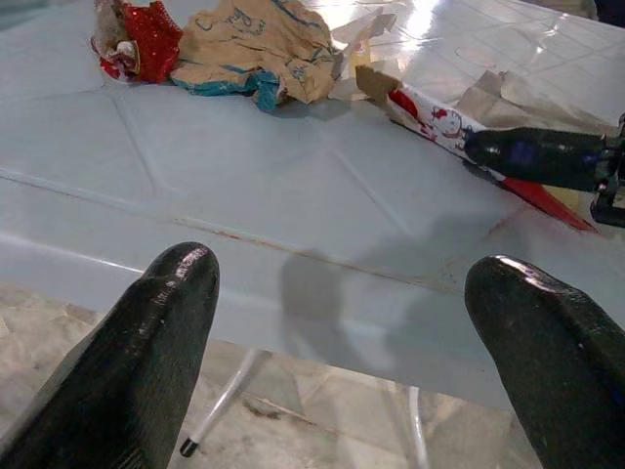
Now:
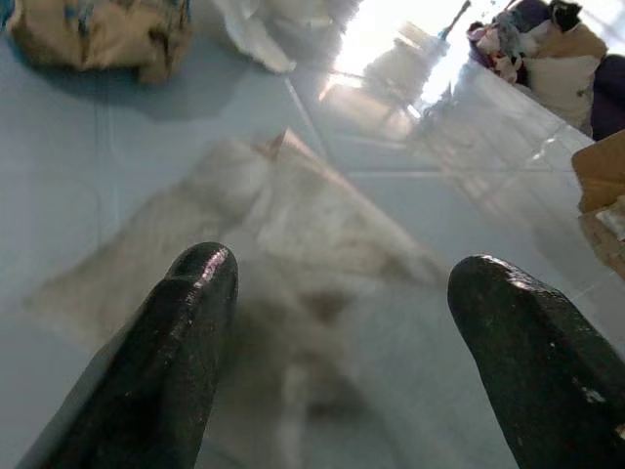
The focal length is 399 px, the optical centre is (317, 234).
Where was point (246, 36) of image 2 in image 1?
[345, 43]
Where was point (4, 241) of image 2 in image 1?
[324, 179]
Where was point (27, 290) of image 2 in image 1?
[348, 194]
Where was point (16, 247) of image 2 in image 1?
[329, 180]
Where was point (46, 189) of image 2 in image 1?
[317, 156]
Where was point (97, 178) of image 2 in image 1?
[331, 146]
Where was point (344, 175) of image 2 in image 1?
hidden
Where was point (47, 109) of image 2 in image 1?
[285, 120]
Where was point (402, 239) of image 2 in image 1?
hidden
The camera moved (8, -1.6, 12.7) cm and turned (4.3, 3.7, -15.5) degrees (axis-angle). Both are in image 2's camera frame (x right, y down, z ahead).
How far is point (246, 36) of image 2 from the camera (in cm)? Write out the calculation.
In image 1: (345, 43)
Lens distortion: small
With the camera's turn undone = (345, 43) rotated by (-4.3, -3.7, 15.5) degrees = (363, 90)
Shift in x = 363 - 246 = 117 px
Pixels from centre = 363 - 317 = 46 px
Depth = (focal length · move right - pixels from centre · move ahead) / shift = (399 · 8 - 46 · 12.7) / 117 = (3192 - 584.2) / 117 = 2607.8 / 117 = 22.3 cm
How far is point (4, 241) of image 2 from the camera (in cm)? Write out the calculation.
In image 1: (324, 179)
Lens distortion: small
With the camera's turn undone = (324, 179) rotated by (-4.3, -3.7, 15.5) degrees = (309, 209)
Shift in x = 309 - 4 = 305 px
Pixels from centre = 309 - 317 = -8 px
Depth = (focal length · move right - pixels from centre · move ahead) / shift = (399 · 8 - (-8) · 12.7) / 305 = (3192 - (-101.6)) / 305 = 3293.6 / 305 = 10.8 cm
